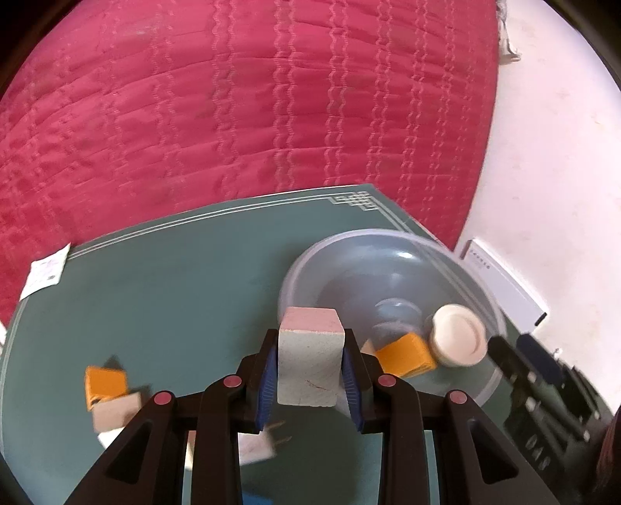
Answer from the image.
Length of the straight line joining the green mat seen at (175,295) and the orange block seen at (406,356)? 0.238 m
What's the range from the camera to the pale wooden block seen at (309,365)? 0.106 m
How far would I have to move to get from pixel (215,321) to the cream round lid seen at (458,340) in a straight line? 0.229 m
